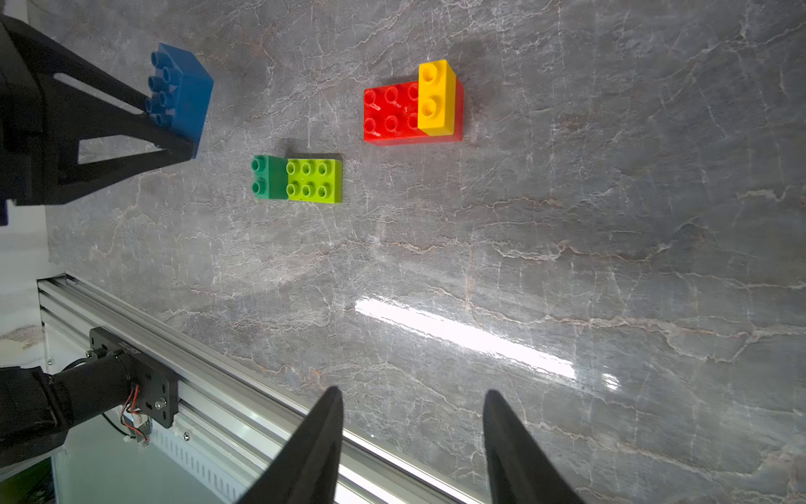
Numbering them 1 and 2 from the right in this photo, which gets number 1, the lime-green brick at (315, 175) or the yellow brick at (438, 77)?
(A) the lime-green brick
(B) the yellow brick
(B)
Drawing a vertical line through the yellow brick at (438, 77), how many of the lime-green brick at (315, 175) and the yellow brick at (438, 77) lie strictly to its right in the picture: one or none?
(A) none
(B) one
(A)
If this picture were rotated 90 degrees counterclockwise, which of the yellow brick at (438, 77) or the lime-green brick at (315, 175) would be further left?
(A) the yellow brick
(B) the lime-green brick
(A)
If the yellow brick at (438, 77) and the lime-green brick at (315, 175) were lined up directly in front of the lens without changing how far each is from it, which would be at least partly hidden, the yellow brick at (438, 77) or the lime-green brick at (315, 175)?
(A) the lime-green brick
(B) the yellow brick
(A)
Working up from the photo's lower edge, would the yellow brick at (438, 77) be met later than the lime-green brick at (315, 175)?
(A) no
(B) yes
(B)
